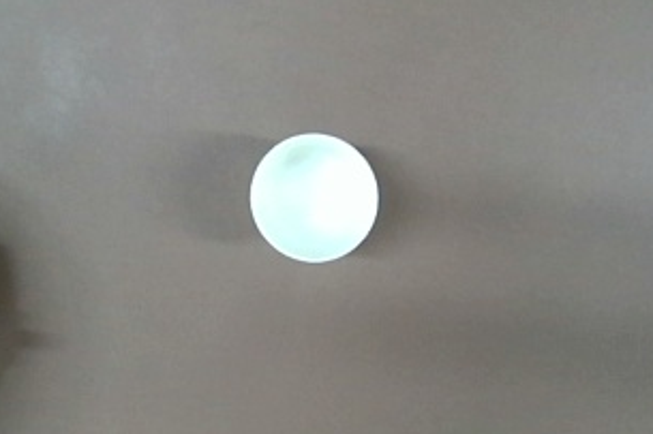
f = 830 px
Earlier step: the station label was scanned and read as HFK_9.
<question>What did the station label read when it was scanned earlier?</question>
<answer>The station label read HFK_9.</answer>
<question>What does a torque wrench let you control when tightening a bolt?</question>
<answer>How much turning force is applied</answer>
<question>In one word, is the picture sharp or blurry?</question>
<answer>Blurry</answer>
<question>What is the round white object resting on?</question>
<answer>A plain grey-brown surface</answer>
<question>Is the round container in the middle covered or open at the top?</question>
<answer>It is open at the top.</answer>
<question>the cup seen at 313,197 how wide
Measure in m. Just the number.</question>
<answer>0.080</answer>
